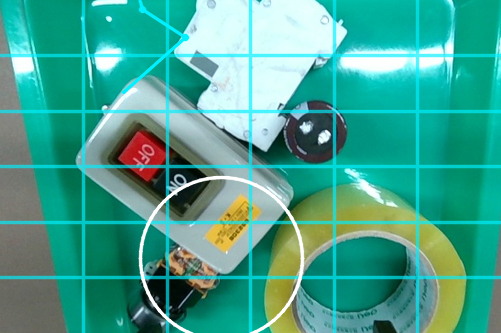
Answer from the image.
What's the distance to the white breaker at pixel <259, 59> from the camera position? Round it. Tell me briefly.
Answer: It's 18 centimetres away.
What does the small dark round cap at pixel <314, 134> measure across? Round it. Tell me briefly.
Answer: Looks like 3 centimetres.
